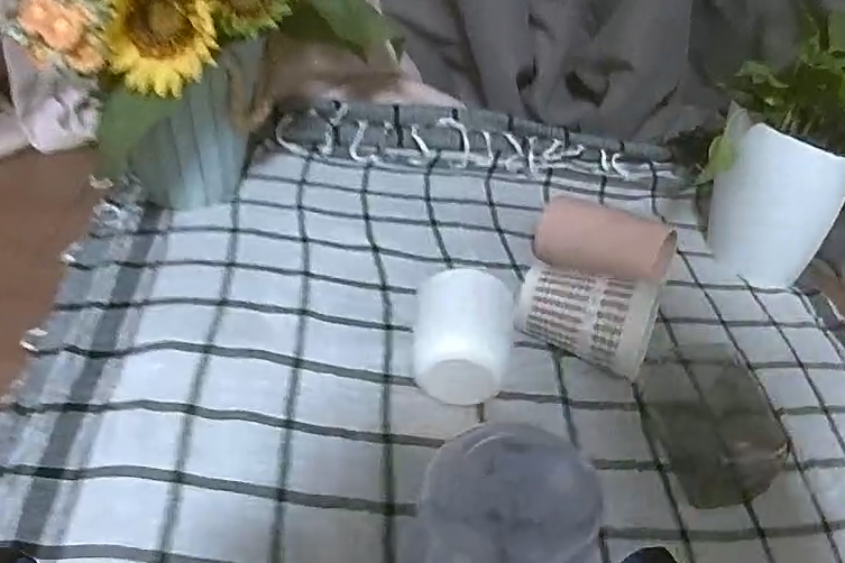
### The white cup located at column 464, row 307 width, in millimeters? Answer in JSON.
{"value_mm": 59}

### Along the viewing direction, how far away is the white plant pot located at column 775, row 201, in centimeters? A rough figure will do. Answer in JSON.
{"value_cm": 50}

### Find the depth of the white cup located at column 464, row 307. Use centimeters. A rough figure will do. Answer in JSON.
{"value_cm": 41}

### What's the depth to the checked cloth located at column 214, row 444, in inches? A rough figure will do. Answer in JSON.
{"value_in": 16}

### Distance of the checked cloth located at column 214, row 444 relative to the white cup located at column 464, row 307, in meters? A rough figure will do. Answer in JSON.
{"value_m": 0.17}

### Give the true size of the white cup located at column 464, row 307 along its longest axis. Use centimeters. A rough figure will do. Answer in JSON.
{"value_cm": 8}

